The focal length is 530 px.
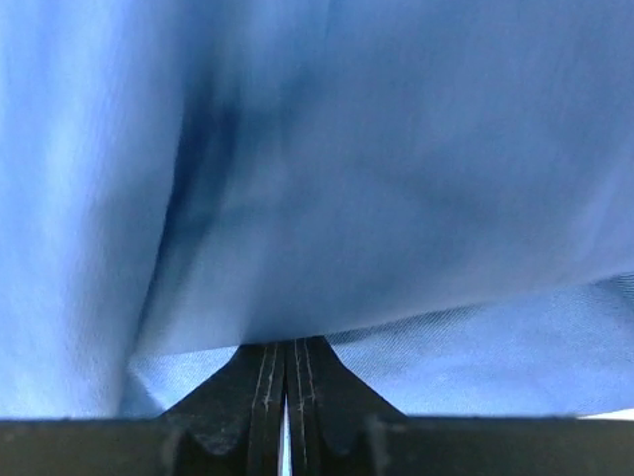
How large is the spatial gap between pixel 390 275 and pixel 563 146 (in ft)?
0.140

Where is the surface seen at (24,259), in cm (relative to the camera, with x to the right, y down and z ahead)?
(-6.3, 0.5, 10.9)

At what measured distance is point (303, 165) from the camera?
0.341 feet

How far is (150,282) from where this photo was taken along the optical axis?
114mm

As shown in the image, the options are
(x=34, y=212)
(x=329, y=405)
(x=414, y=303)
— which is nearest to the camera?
(x=329, y=405)

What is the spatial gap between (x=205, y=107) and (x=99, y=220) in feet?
0.097

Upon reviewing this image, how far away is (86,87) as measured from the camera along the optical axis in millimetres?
87

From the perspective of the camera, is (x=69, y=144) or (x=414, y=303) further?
(x=414, y=303)

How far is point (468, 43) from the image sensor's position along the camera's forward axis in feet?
0.312

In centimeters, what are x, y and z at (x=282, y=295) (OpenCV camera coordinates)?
(-0.8, 1.3, 11.8)

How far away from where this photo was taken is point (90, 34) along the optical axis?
82 millimetres

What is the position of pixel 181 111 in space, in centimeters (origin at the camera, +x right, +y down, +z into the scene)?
(-2.4, -2.2, 9.3)

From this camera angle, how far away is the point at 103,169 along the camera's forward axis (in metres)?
0.093

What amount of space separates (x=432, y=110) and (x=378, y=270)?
0.117ft

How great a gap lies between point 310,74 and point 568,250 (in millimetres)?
67

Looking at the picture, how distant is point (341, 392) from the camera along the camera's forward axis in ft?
0.288

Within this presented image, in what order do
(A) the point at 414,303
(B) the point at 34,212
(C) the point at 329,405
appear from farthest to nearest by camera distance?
(A) the point at 414,303, (B) the point at 34,212, (C) the point at 329,405

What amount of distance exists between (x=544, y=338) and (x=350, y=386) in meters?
0.069

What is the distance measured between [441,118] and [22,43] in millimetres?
75

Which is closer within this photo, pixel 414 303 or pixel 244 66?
pixel 244 66

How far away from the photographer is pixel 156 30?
83 mm

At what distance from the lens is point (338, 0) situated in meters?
0.089
